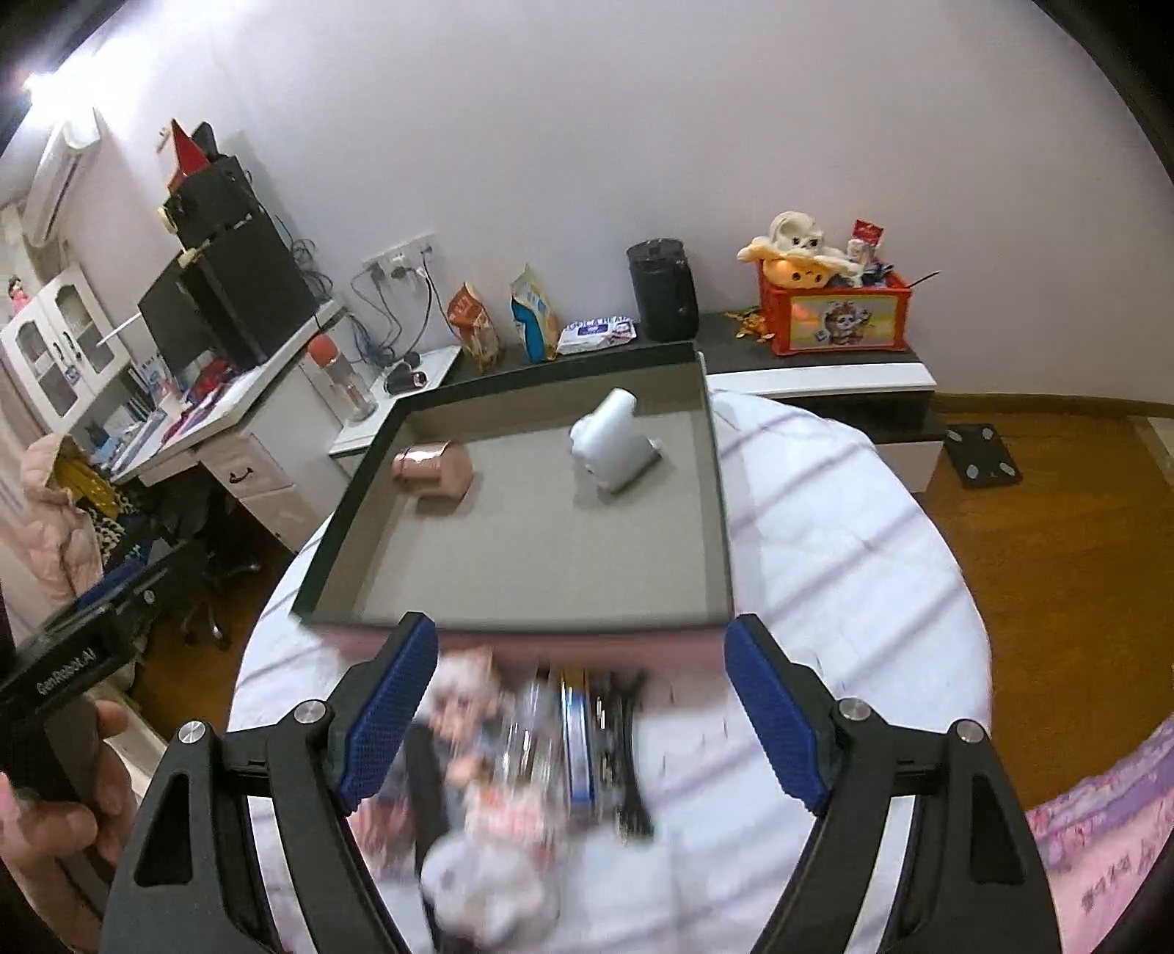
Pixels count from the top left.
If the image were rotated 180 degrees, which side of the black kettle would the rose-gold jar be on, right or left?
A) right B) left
A
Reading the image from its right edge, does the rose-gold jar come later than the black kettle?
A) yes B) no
A
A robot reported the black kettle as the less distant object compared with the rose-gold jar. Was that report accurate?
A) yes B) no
B
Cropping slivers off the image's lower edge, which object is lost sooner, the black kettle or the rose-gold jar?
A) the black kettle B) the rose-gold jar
B
